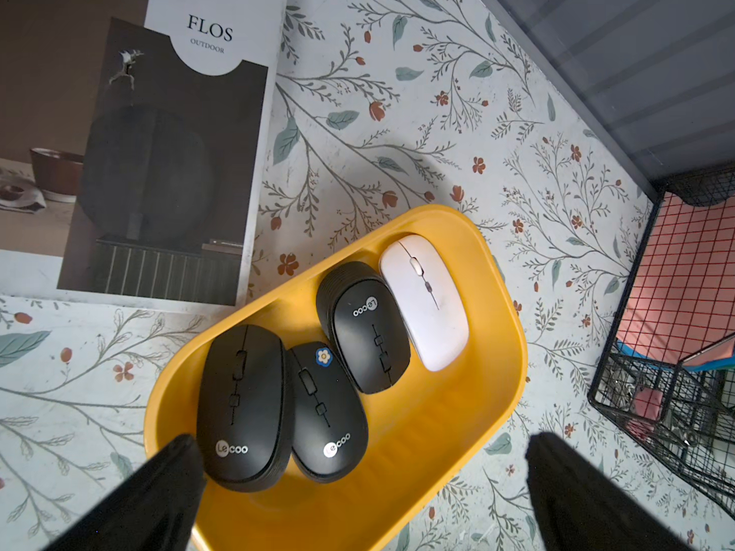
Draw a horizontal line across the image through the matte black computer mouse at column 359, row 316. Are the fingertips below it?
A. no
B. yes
B. yes
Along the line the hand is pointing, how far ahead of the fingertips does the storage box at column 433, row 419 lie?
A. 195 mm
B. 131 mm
B. 131 mm
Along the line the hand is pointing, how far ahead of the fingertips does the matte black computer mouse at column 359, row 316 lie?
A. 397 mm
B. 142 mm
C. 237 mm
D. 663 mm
B. 142 mm
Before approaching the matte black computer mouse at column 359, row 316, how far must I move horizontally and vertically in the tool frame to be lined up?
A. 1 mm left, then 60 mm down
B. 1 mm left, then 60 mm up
A. 1 mm left, then 60 mm down
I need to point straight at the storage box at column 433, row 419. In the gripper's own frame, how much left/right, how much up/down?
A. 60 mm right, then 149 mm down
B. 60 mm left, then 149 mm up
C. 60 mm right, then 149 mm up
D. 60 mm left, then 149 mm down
A. 60 mm right, then 149 mm down
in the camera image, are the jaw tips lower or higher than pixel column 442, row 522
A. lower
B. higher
B. higher
